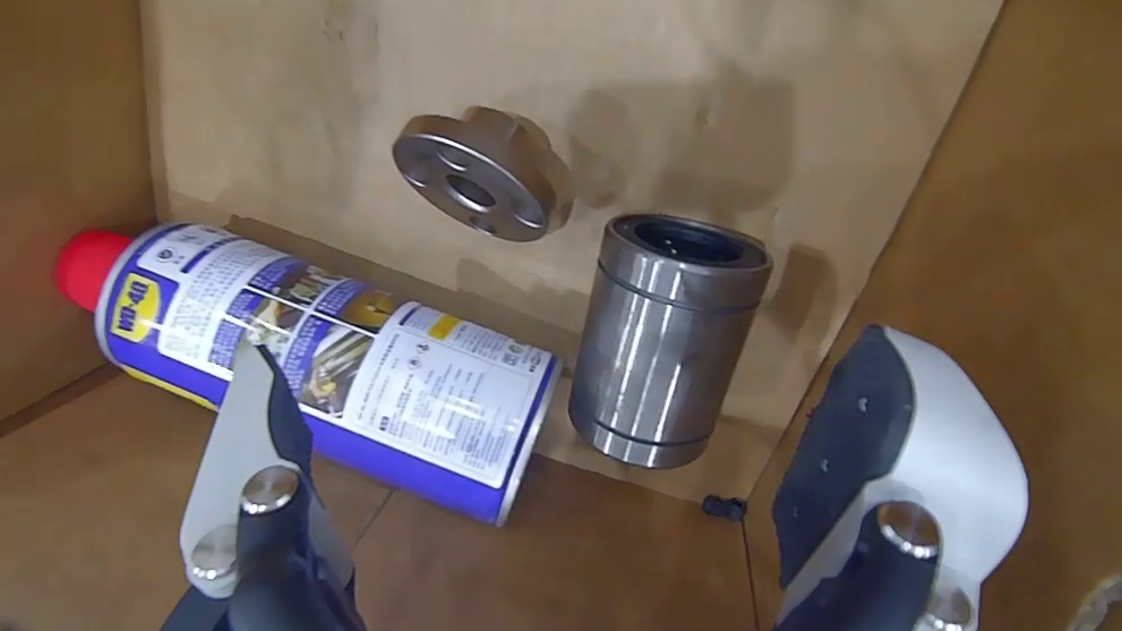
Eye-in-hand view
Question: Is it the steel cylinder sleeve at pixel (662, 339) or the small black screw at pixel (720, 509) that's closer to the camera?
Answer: The steel cylinder sleeve is closer.

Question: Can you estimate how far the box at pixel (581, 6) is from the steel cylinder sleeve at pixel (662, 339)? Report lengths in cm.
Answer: Straight line: 10.8cm.

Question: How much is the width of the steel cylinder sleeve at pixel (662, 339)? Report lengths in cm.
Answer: Close to 4.9cm.

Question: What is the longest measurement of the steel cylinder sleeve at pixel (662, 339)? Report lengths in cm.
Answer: That's around 8.2cm.

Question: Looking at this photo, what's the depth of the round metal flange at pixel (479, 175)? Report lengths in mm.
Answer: Estimated at 166mm.

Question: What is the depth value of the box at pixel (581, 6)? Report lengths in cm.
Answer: Its depth is about 16.8cm.

